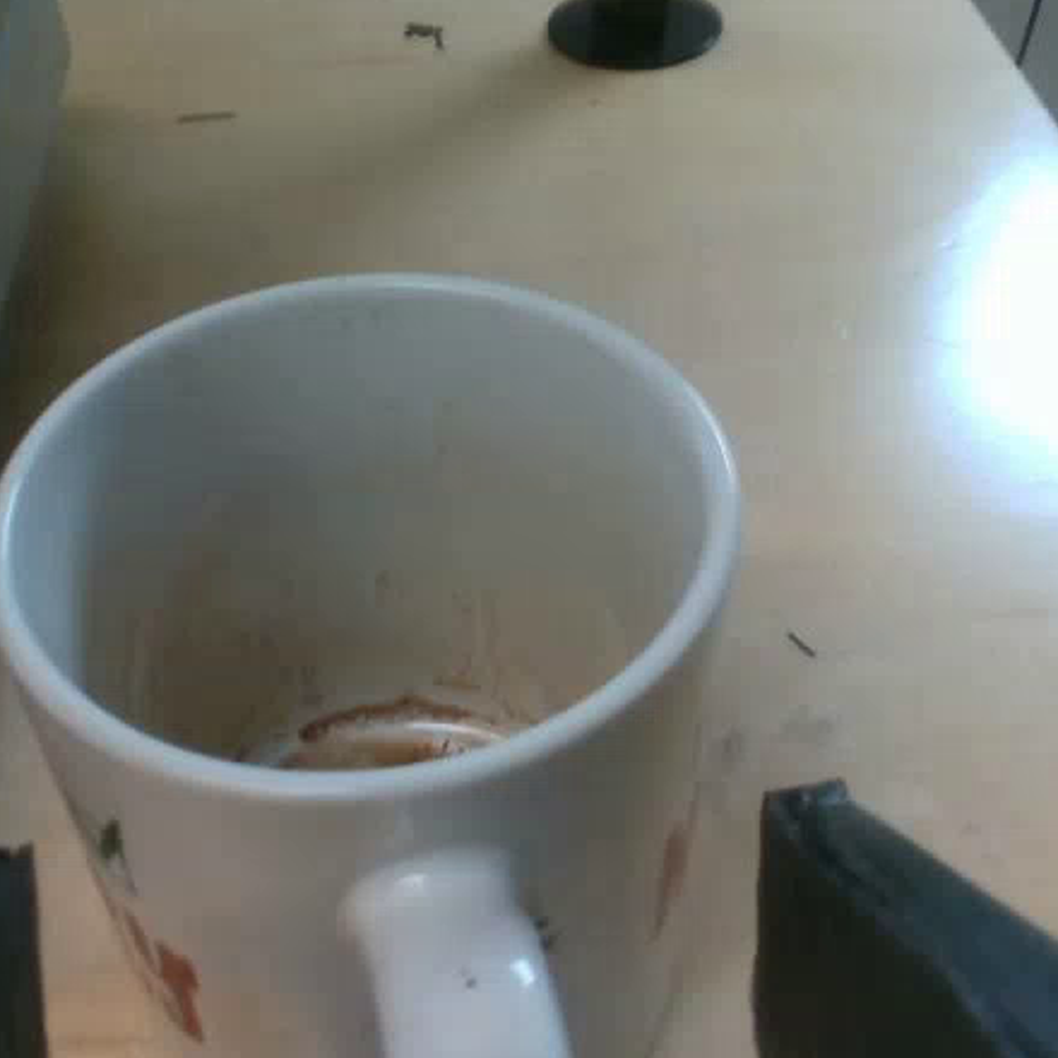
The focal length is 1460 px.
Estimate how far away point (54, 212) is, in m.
0.385
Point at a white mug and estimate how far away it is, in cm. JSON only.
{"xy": [434, 498], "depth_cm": 20.8}
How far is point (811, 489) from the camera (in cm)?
29.6
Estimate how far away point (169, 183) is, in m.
0.393
